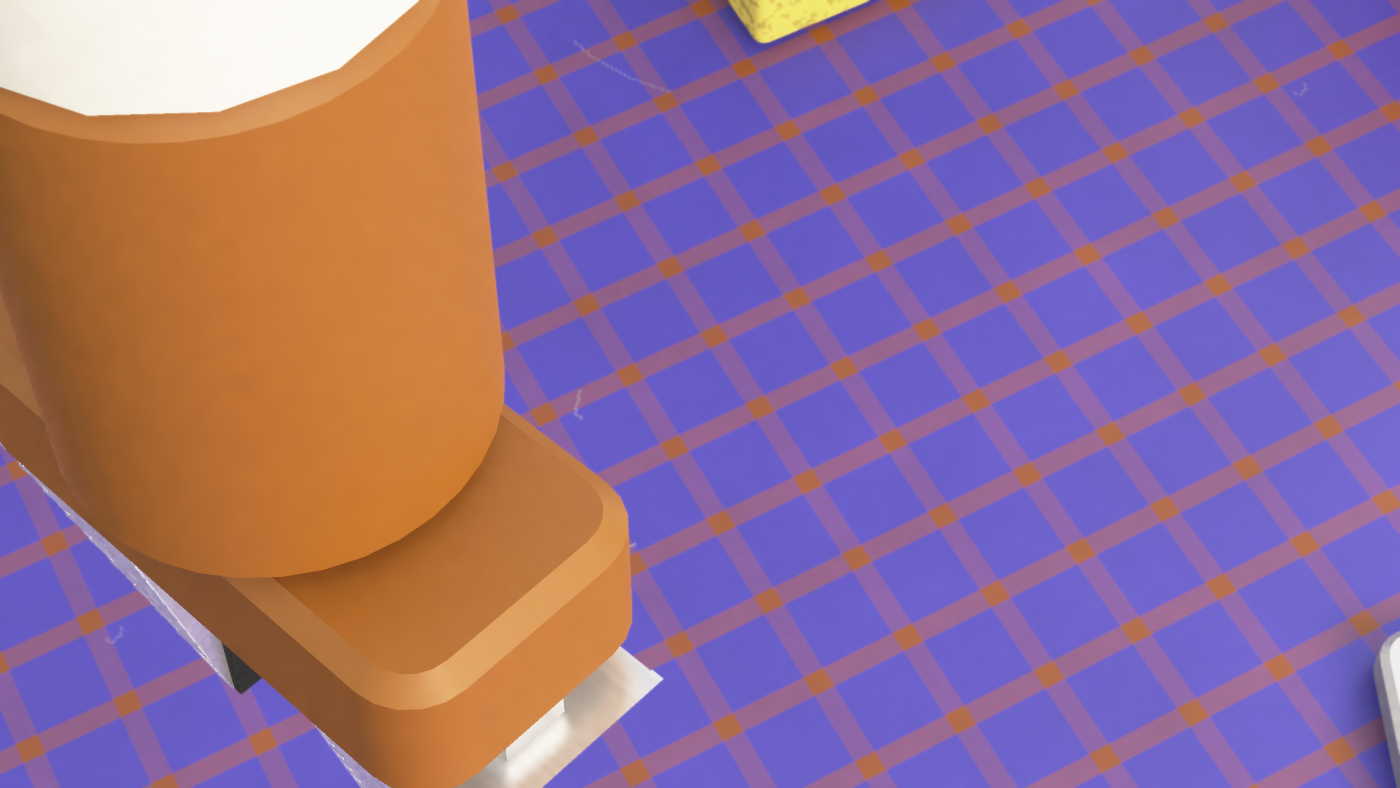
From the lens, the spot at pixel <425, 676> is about 29.9 cm away.
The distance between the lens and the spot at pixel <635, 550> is 67.2 cm.
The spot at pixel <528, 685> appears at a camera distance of 31.3 cm.
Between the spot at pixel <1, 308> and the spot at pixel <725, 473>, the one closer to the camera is the spot at pixel <1, 308>.
